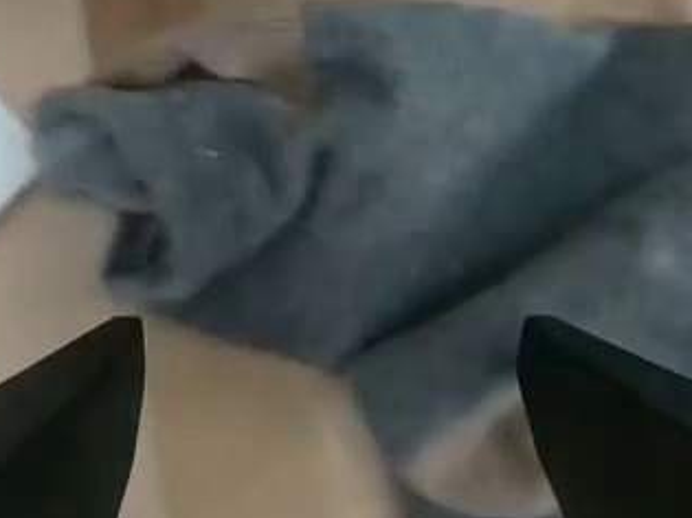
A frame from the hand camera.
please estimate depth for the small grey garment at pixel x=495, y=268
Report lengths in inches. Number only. 5.6
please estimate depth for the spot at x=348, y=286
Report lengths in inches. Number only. 5.4
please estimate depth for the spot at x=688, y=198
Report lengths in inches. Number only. 5.3
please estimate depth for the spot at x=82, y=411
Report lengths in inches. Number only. 3.0
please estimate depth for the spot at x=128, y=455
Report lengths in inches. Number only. 3.7
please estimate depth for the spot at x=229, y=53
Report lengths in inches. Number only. 5.3
